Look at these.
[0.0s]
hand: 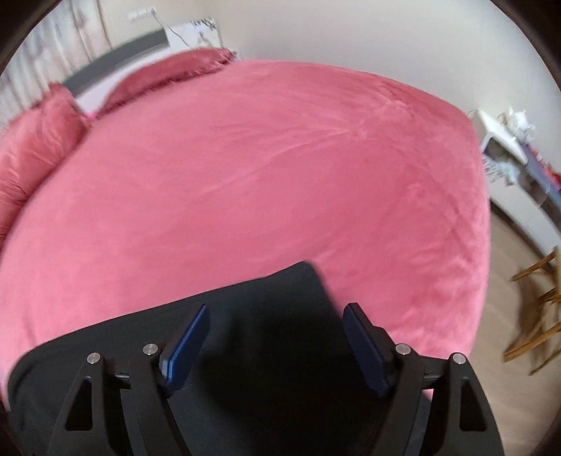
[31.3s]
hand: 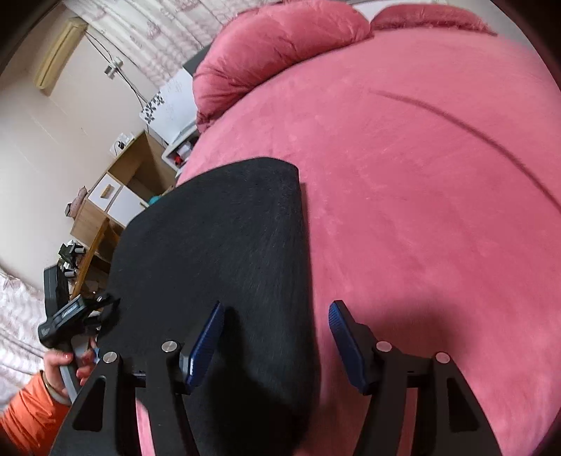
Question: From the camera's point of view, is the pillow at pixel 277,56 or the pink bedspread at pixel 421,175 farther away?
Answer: the pillow

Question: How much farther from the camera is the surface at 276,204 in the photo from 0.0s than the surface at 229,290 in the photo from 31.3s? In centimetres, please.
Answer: 9 centimeters

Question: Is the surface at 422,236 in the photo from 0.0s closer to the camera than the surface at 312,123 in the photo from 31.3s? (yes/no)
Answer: yes

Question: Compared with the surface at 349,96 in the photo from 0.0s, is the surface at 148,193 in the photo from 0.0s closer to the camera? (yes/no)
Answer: yes

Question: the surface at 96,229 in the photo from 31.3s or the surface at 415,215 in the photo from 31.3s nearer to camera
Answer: the surface at 415,215 in the photo from 31.3s

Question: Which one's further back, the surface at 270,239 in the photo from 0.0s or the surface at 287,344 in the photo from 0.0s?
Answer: the surface at 270,239 in the photo from 0.0s

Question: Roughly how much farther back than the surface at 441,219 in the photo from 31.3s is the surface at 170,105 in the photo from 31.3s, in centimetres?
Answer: 117 centimeters

